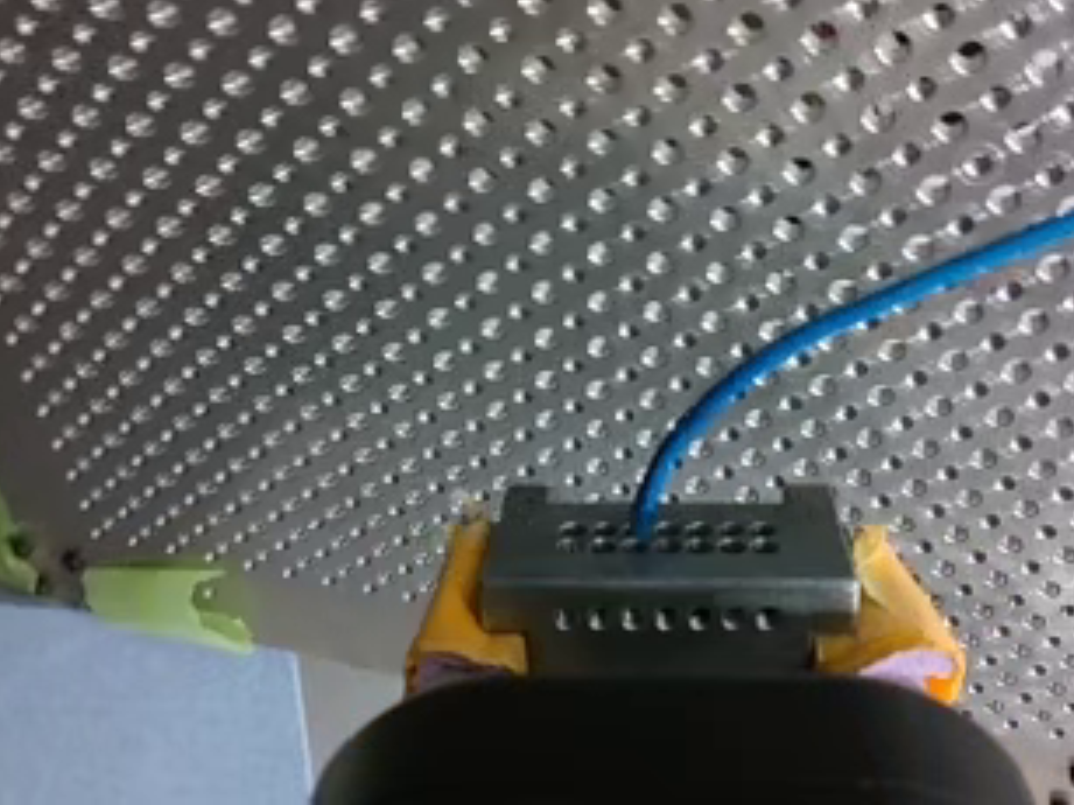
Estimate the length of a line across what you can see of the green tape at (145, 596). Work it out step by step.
True size ≈ 7.2 cm
Opposite edges: (84, 579), (220, 609)
Size in the image = √((220 - 84)² + (609 - 579)²) = 139 px
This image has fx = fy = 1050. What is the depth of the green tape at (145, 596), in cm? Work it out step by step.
Depth = focal length × true size / size in the image = 1050 × 7.2 / 139 = 54.4 cm
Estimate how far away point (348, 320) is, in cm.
39.5
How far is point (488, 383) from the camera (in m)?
0.401
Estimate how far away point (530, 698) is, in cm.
8.4
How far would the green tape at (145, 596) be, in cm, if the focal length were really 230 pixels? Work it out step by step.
Depth = focal length × true size / size in the image = 230 × 7.2 / 139 = 11.9 cm
